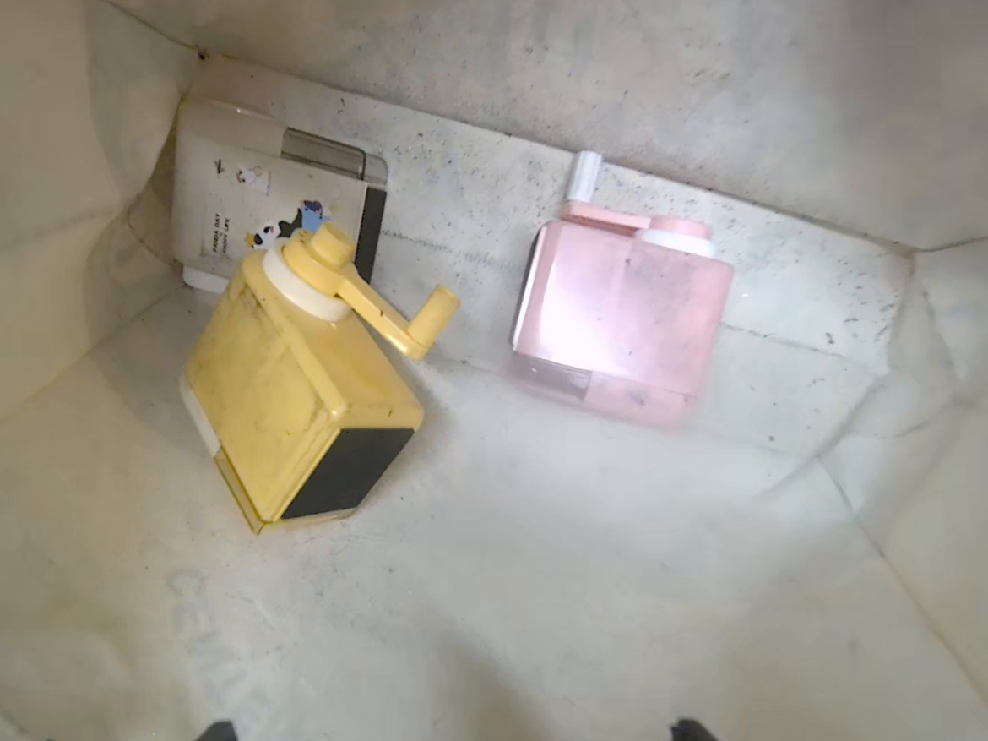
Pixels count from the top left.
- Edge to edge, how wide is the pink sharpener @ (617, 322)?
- ~7.8cm.
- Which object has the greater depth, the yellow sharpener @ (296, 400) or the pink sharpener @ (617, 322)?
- The pink sharpener.
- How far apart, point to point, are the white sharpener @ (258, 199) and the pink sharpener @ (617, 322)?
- ~15.0cm.
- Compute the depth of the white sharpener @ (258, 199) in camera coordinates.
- ~22.8cm.
